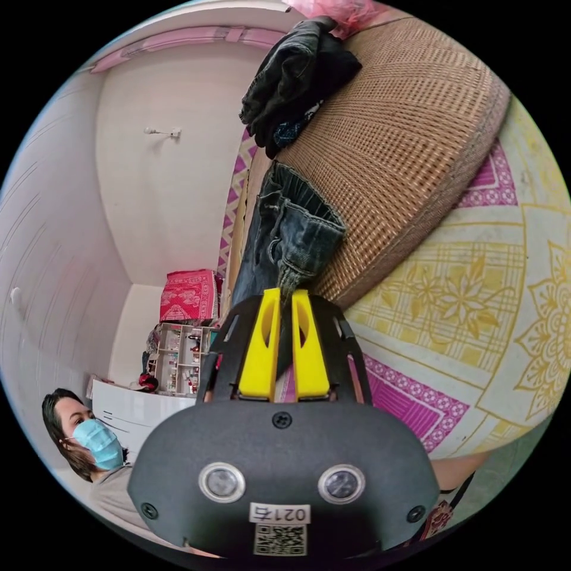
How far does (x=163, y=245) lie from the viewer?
286.4cm

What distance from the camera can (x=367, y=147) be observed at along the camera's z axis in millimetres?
187

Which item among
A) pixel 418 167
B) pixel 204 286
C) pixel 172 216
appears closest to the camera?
pixel 418 167

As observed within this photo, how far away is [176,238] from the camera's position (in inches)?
111.41

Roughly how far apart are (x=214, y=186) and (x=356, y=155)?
2760mm

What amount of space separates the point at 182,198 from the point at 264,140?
252.5 centimetres

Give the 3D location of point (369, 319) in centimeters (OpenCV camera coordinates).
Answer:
(10.7, 3.5, 20.7)

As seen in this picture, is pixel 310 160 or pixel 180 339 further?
pixel 180 339

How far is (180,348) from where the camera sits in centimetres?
320.1

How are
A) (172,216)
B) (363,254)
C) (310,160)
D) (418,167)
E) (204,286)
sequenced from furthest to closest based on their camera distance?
1. (204,286)
2. (172,216)
3. (310,160)
4. (363,254)
5. (418,167)

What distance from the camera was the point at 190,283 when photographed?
352.9cm

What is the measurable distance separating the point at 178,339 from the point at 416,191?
4323 mm

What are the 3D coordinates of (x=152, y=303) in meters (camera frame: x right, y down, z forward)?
(-3.428, 0.291, 3.483)

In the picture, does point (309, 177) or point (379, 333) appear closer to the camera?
point (379, 333)

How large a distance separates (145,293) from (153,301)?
14.45 inches

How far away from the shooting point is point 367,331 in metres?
0.208

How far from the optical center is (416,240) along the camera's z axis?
145 mm

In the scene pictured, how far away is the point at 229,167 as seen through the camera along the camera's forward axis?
201.5 cm

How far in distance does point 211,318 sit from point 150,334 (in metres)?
1.537

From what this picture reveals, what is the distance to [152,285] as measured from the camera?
3694 mm

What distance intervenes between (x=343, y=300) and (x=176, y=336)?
13.809ft

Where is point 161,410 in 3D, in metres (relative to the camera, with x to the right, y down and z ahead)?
(-2.171, 2.026, 1.982)
